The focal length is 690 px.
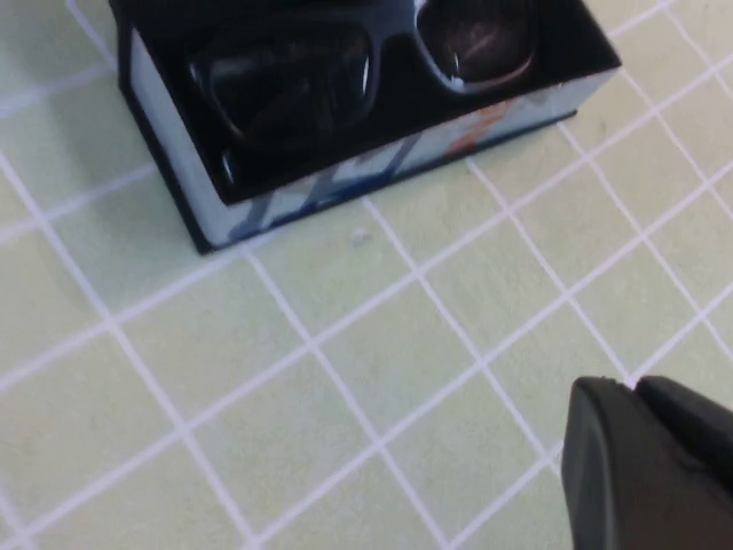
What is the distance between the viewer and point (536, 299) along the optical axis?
26.6 centimetres

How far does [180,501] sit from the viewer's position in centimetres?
20.5

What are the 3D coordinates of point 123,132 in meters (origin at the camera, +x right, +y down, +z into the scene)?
(-0.082, -0.052, 0.238)

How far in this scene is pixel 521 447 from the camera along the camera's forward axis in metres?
0.24

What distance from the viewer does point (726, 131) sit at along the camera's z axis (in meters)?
0.33

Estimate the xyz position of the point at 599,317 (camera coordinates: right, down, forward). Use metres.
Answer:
(0.093, 0.013, 0.272)

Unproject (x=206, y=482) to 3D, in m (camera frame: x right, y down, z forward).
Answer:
(-0.047, 0.059, 0.209)

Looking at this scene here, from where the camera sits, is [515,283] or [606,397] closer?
[606,397]

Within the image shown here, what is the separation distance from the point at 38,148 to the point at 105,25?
55 millimetres

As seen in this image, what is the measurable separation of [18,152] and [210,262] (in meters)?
0.07

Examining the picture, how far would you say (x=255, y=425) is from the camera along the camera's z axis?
0.22m

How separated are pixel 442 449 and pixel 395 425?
0.02 meters

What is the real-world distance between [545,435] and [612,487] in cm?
17.6

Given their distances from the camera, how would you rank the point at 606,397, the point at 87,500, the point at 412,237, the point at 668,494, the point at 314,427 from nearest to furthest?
the point at 668,494 < the point at 606,397 < the point at 87,500 < the point at 314,427 < the point at 412,237

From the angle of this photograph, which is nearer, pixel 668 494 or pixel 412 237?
pixel 668 494

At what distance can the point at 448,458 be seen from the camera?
0.770ft

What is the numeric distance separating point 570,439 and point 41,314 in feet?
0.54

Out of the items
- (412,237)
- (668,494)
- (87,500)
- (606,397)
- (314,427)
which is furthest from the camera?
(412,237)

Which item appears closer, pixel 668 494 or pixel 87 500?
pixel 668 494

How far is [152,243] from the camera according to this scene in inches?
8.98

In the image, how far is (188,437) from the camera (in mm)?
212

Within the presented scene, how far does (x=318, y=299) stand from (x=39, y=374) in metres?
0.09

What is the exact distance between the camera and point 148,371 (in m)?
0.21
